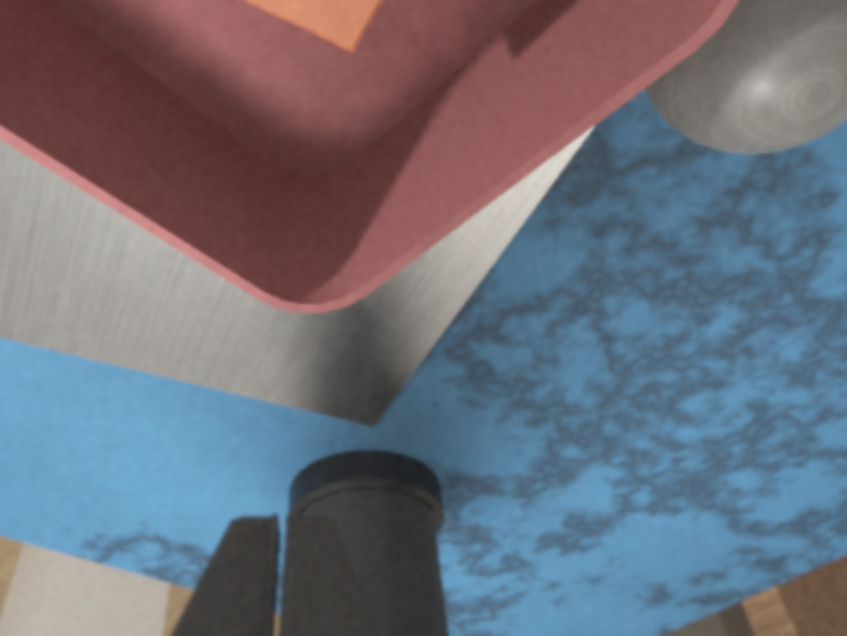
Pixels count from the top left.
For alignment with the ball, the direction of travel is right.
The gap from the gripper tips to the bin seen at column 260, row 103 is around 19.2 centimeters.
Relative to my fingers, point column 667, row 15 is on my right.
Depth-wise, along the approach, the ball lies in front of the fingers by 12.9 centimeters.
